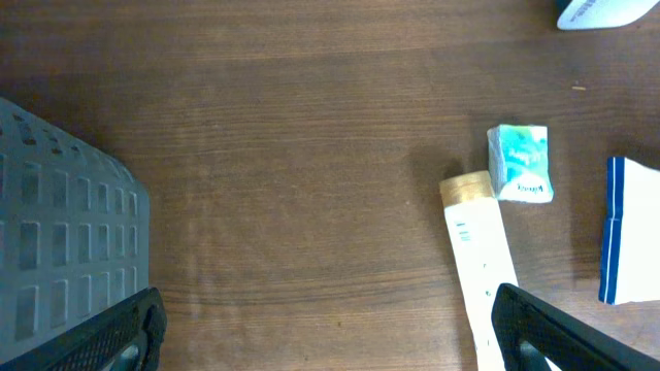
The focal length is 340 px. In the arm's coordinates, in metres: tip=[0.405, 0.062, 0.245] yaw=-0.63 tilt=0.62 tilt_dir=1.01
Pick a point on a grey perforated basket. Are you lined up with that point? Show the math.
Grey perforated basket: at (74, 200)
Where the gripper would land if lowered vertically: (340, 260)
Error right in the picture ≈ -0.177 m
Error up in the picture ≈ 0.043 m
Picture right, in the arm's axes = (cos(yaw), sin(yaw)) = (cos(-0.63), sin(-0.63)) = (0.808, -0.589)
Picture up, in the arm's axes = (-sin(yaw), cos(yaw)) = (0.589, 0.808)
Move = error right × picture right + error up × picture up = -0.177 × (0.808, -0.589) + 0.043 × (0.589, 0.808) = (-0.118, 0.139) m
Goal = tip + move = (0.405, 0.062) + (-0.118, 0.139) = (0.287, 0.201) m
Distance to move = √((-0.118)² + 0.139²) = 0.182 m
Lined up (within 0.02 m)? 0.182 ≥ 0.02, so no
